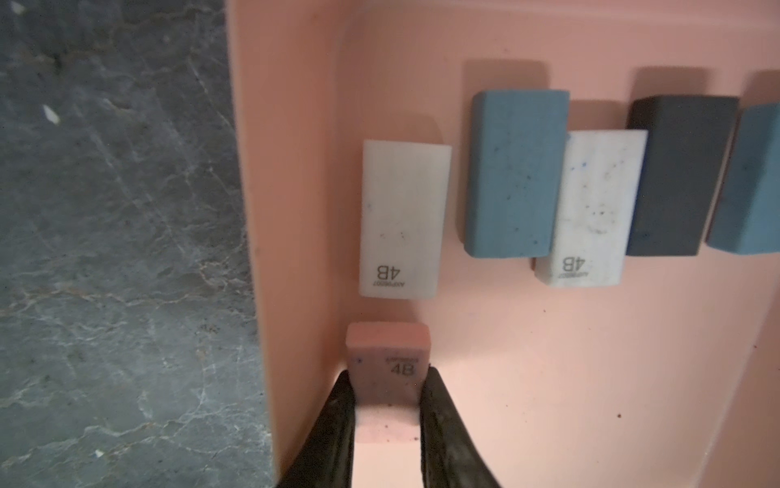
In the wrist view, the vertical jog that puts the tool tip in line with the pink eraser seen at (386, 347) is 2.6 cm up.
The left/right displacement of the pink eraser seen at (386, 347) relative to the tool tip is 0.1 cm to the left.
